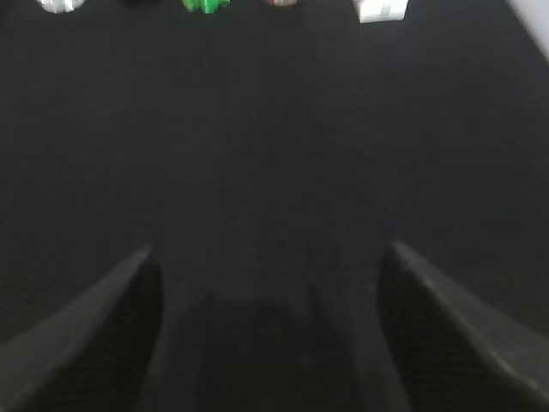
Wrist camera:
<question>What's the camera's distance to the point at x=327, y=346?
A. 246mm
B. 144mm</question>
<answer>A. 246mm</answer>
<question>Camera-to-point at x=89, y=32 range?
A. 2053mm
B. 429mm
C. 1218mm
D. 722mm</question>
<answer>B. 429mm</answer>
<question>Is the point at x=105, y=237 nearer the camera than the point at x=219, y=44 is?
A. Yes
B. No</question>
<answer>A. Yes</answer>
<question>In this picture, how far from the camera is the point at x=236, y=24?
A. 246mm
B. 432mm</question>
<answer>B. 432mm</answer>
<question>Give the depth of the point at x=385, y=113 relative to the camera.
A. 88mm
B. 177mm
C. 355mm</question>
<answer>C. 355mm</answer>
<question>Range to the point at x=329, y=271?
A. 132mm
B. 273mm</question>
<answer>B. 273mm</answer>
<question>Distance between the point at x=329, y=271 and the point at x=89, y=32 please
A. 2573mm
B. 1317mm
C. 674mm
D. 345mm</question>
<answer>D. 345mm</answer>
